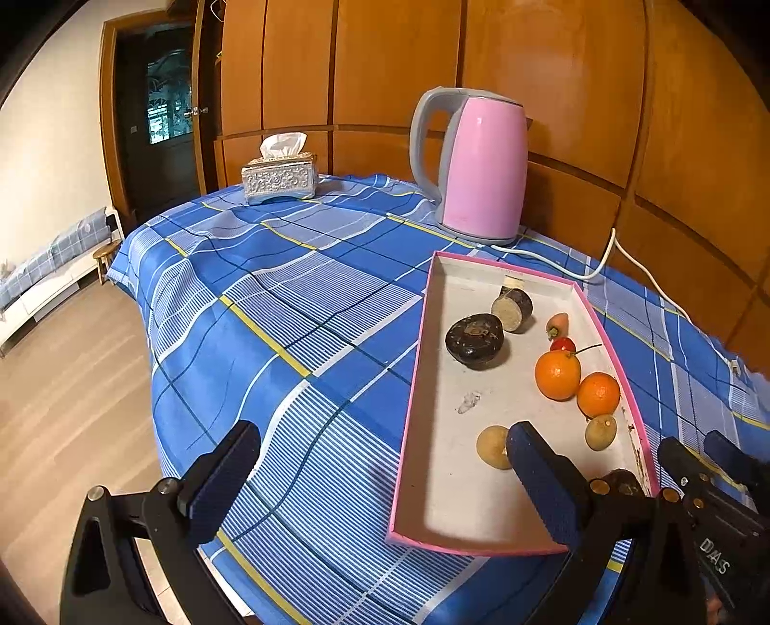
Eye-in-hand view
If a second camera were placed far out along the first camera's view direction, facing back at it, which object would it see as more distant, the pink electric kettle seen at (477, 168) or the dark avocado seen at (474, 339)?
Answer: the dark avocado
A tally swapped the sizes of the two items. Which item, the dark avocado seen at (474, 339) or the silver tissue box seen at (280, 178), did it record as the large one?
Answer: the dark avocado
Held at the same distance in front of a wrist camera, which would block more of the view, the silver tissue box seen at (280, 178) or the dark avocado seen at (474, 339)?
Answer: the silver tissue box
